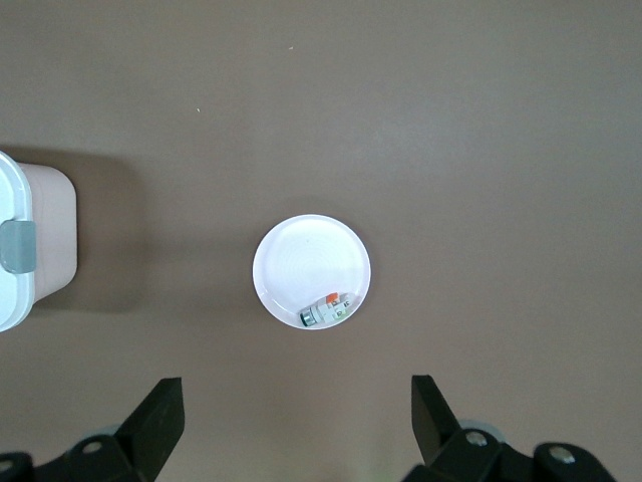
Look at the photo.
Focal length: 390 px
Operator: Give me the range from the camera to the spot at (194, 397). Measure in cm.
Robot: 66.8 centimeters
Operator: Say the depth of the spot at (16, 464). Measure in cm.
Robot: 9.6 centimeters
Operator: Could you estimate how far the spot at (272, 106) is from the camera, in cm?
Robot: 58.9 centimeters
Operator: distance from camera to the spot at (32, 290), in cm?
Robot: 49.3 centimeters
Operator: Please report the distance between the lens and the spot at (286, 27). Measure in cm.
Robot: 57.1 centimeters
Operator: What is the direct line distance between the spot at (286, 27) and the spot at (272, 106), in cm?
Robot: 11.6 centimeters
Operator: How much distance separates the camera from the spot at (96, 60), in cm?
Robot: 58.3 centimeters
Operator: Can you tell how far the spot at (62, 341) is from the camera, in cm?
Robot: 65.7 centimeters
